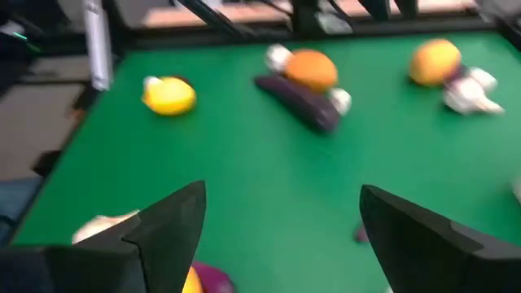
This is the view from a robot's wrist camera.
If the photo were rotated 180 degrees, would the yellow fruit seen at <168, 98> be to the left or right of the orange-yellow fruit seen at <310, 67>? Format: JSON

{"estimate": "right"}

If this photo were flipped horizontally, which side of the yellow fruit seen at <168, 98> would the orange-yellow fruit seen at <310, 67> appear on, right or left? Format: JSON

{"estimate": "left"}

